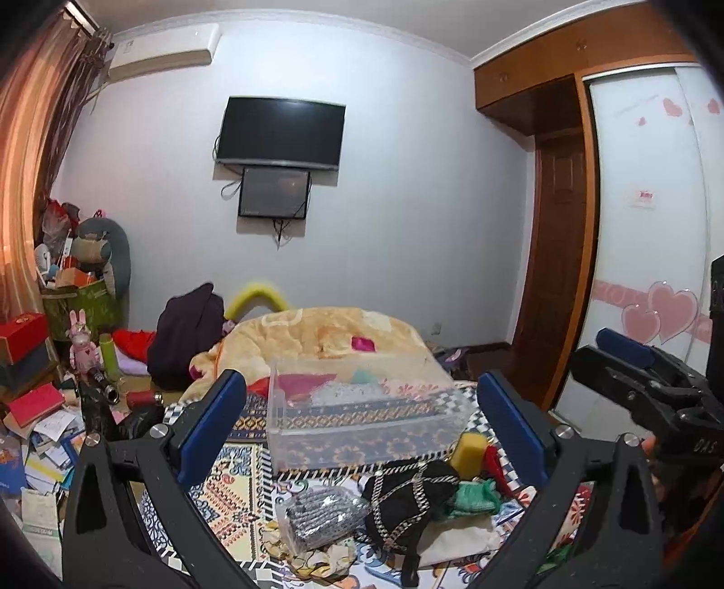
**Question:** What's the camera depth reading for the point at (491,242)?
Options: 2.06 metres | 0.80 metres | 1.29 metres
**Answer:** 2.06 metres

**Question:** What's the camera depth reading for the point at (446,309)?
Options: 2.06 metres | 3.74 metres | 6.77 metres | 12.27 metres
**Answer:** 2.06 metres

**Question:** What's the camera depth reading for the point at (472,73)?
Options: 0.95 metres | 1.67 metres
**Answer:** 1.67 metres

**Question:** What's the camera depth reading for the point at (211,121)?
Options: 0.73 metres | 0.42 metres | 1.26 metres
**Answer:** 1.26 metres

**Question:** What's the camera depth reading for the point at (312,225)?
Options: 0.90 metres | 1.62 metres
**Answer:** 1.62 metres

